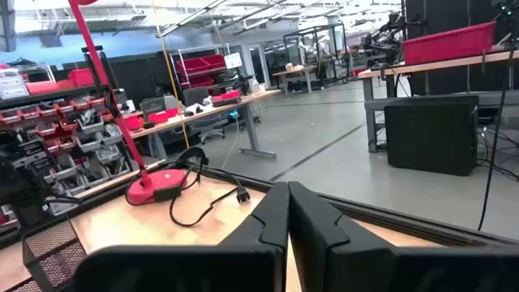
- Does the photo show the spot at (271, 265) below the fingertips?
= yes
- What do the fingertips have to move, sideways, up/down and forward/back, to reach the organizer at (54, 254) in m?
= 0.255 to the left; 0.173 down; 0.147 forward
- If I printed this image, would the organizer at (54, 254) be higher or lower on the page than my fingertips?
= lower
